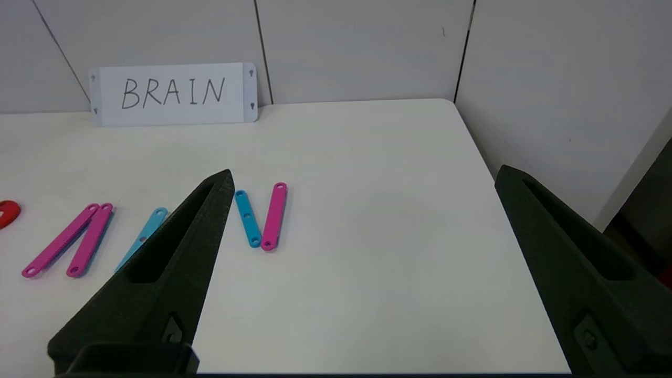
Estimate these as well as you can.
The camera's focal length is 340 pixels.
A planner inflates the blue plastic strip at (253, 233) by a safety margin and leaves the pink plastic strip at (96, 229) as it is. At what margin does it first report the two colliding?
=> Approx. 18.1 centimetres
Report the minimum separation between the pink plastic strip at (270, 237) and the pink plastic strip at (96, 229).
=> Approx. 22.3 centimetres
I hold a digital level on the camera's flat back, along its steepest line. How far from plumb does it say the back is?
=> Approx. 42°
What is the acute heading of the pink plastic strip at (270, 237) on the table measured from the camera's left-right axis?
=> Approx. 89°
